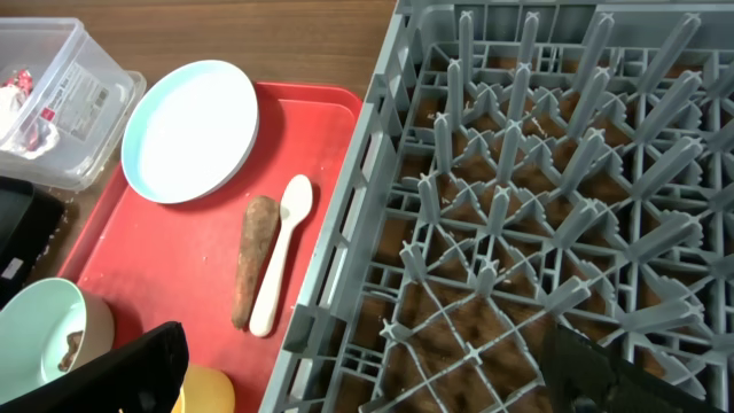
the bowl at (52, 310) depth estimate ... 0.374 m
sideways offset of the bowl at (52, 310) from fingertips ... 0.318 m to the left
the spoon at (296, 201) lateral position vs fingertips ... 0.069 m to the left
gripper lateral delta to the red tray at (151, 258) ... 0.231 m to the left
the red tray forward distance from tips along the gripper's axis ... 0.267 m
forward distance from fingertips along the gripper's axis to the spoon ... 0.270 m
